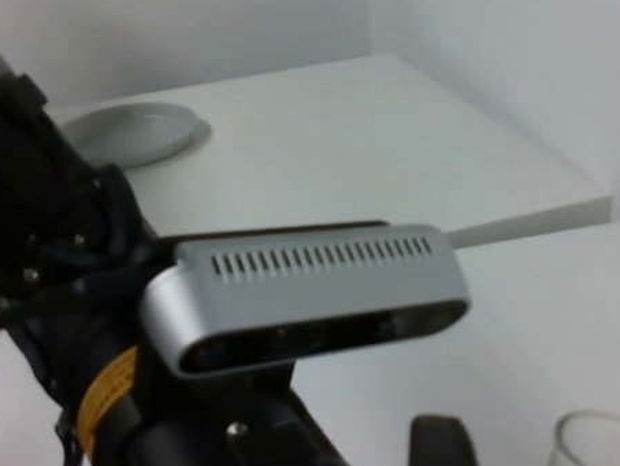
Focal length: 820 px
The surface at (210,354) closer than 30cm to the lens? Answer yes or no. Yes
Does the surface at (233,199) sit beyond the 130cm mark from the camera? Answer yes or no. No
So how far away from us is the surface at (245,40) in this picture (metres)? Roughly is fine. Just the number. 1.50
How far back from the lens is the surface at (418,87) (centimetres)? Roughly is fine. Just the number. 126
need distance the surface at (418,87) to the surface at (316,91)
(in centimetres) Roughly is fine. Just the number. 15
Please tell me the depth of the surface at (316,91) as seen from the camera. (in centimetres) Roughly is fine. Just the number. 128
